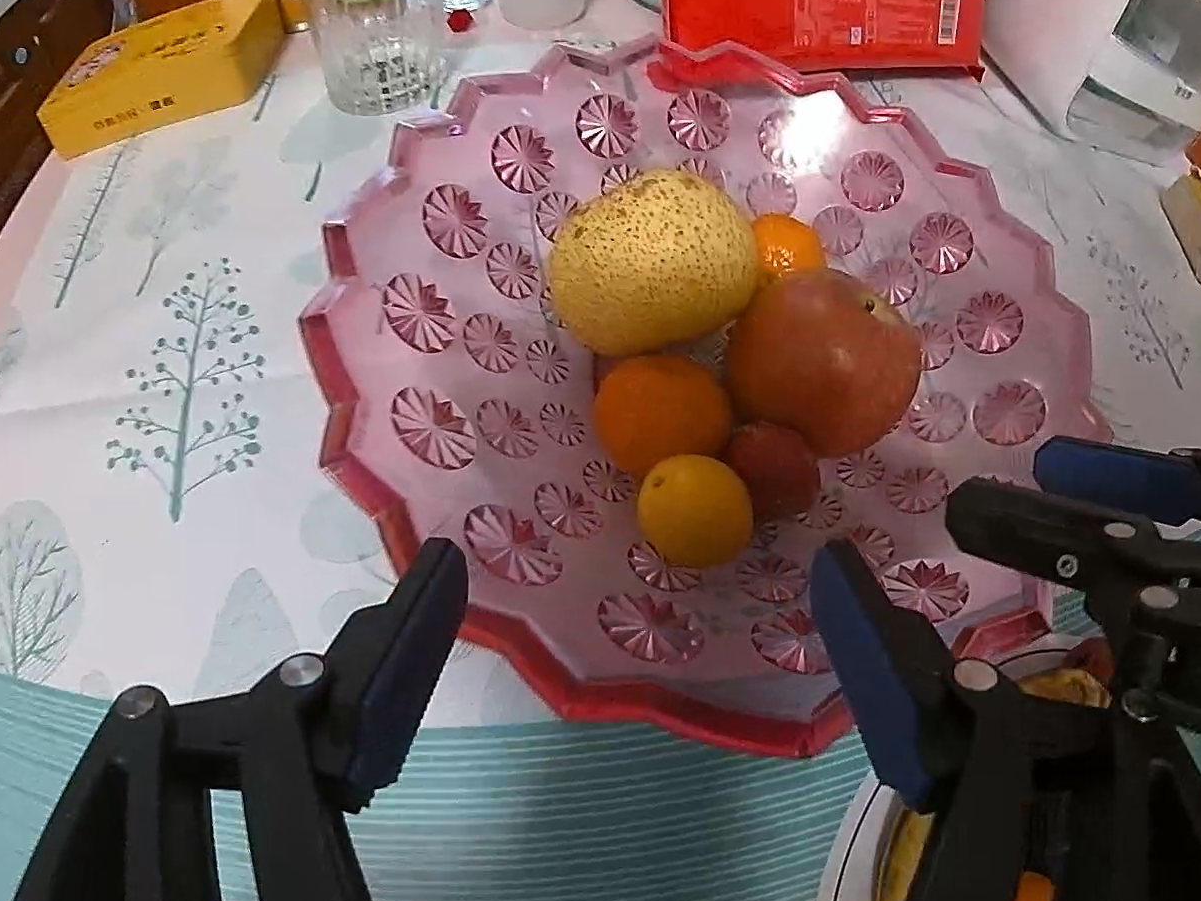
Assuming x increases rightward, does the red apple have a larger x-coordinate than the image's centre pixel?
yes
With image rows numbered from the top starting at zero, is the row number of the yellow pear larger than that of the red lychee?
no
